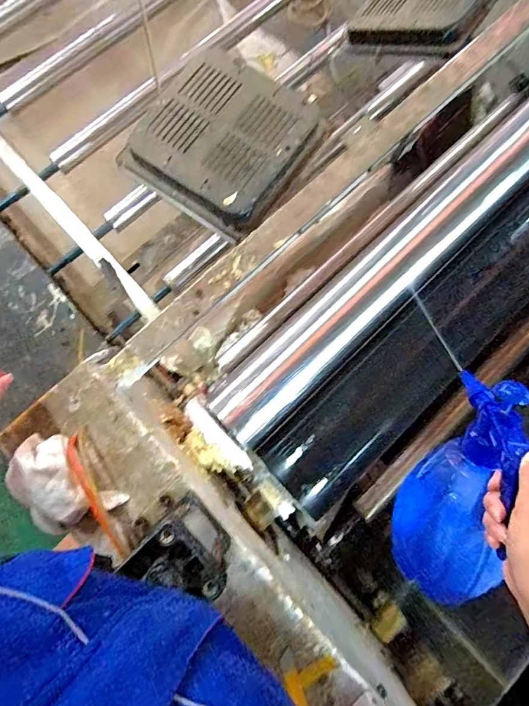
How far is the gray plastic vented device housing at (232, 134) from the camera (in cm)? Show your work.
Opposite edges: (271, 78), (175, 207)
Actual size ≈ 29.7 cm
Size in pixels = √((271 - 175)² + (207 - 78)²) = 161 px
Focal length ≈ 380 px
Distance from the camera = focal length · actual size / size in pixels = 380 · 29.7 / 161 = 70.1 cm
